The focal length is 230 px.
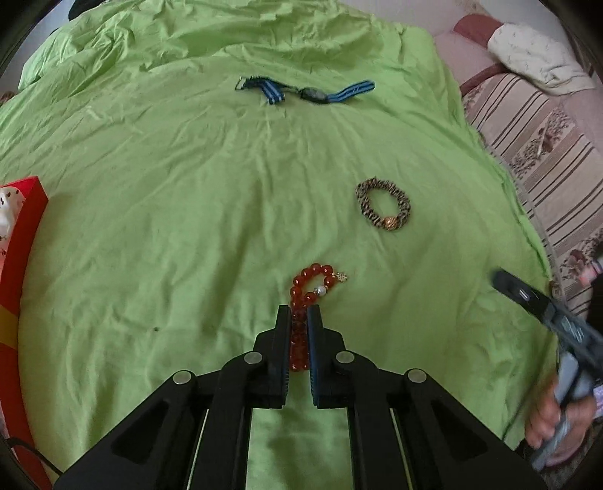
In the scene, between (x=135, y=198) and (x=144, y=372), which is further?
(x=135, y=198)

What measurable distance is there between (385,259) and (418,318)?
0.055 meters

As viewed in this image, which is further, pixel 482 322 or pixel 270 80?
pixel 270 80

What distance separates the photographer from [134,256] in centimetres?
11.9

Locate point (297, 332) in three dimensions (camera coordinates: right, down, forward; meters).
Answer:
(-0.001, 0.044, 0.121)

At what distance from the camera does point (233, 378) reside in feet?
0.201

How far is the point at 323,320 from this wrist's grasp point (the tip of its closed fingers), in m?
0.019

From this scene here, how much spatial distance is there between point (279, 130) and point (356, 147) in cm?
9.6

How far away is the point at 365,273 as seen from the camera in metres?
0.166

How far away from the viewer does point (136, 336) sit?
0.324ft

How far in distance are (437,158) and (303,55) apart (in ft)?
0.961

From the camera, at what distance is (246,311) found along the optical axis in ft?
0.420

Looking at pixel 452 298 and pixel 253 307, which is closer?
pixel 253 307

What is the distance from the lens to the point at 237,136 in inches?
7.79

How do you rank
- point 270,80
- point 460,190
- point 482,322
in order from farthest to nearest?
point 460,190, point 270,80, point 482,322

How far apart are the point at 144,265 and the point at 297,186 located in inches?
5.24

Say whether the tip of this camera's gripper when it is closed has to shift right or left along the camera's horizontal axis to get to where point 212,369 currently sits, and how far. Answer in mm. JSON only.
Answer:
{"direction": "left", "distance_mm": 46}

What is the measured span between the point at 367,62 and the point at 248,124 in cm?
34.2

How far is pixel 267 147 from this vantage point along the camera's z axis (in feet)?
0.659

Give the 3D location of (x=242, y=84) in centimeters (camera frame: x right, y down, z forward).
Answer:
(-7.7, -22.5, 24.5)

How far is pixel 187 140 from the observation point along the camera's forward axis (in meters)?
0.178

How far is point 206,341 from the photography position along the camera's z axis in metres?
0.112

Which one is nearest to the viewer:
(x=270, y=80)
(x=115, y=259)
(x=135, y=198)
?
(x=115, y=259)

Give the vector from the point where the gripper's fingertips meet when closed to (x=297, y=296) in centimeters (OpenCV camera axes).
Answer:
(-0.1, -0.8, 0.9)

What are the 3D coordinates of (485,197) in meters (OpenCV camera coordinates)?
(0.320, -0.095, 0.297)

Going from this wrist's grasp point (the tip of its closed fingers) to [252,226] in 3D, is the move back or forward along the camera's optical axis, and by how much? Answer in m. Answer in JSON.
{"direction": "forward", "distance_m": 0.025}

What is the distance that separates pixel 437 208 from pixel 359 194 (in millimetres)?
113
